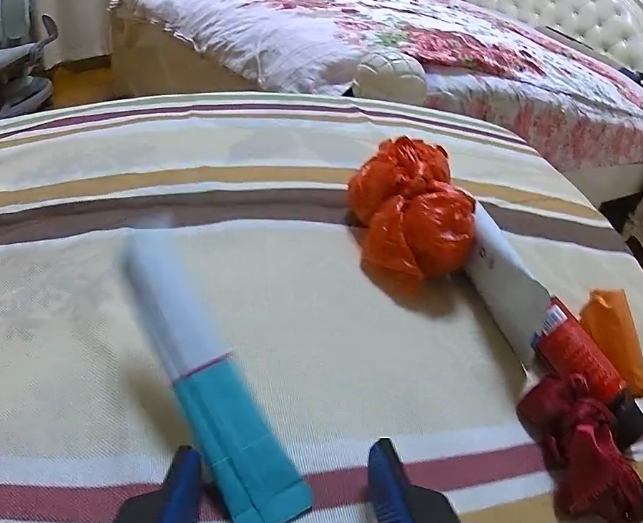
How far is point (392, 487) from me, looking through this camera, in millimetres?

About 92 mm from the camera.

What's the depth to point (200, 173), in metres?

It's 0.235 m away.

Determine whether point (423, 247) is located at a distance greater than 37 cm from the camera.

nope

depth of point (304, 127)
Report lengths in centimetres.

Somewhere near 29.9 cm.

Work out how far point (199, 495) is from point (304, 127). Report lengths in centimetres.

About 25.3 cm apart.

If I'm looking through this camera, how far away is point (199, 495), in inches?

Looks like 4.0 in.

